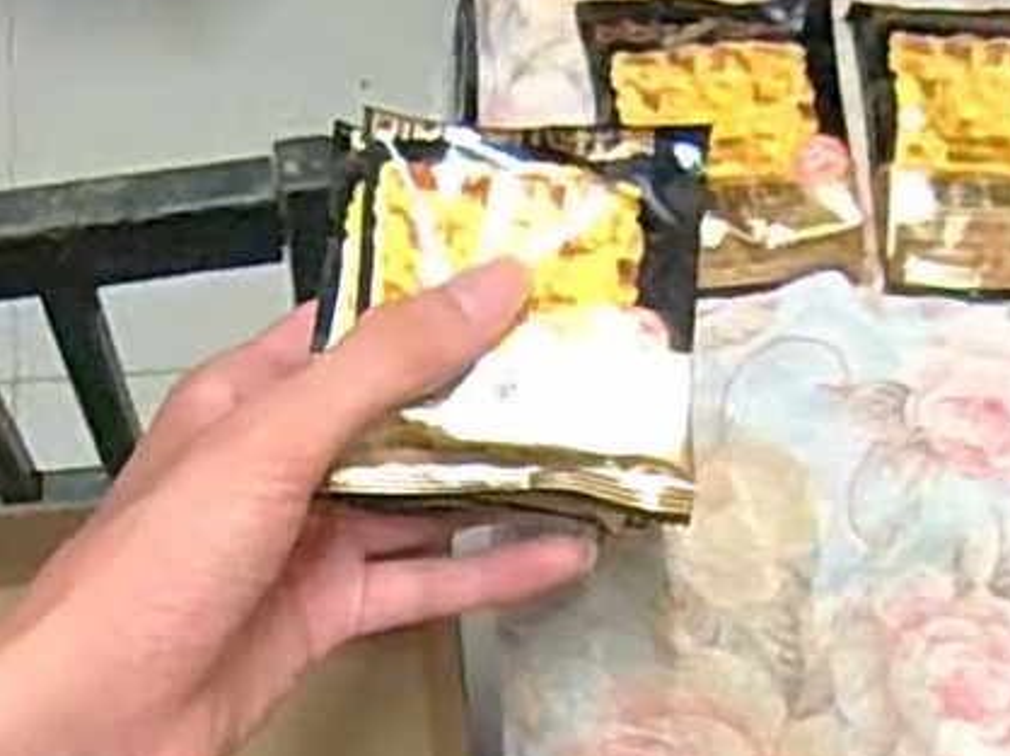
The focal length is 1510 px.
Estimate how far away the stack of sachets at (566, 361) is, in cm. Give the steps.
Edges: (534, 130), (534, 513)
Real size ≈ 8.4 cm
Size in the image = 513 - 130 = 383 px
Depth = focal length · real size / size in the image = 1510 · 8.4 / 383 = 33.1 cm
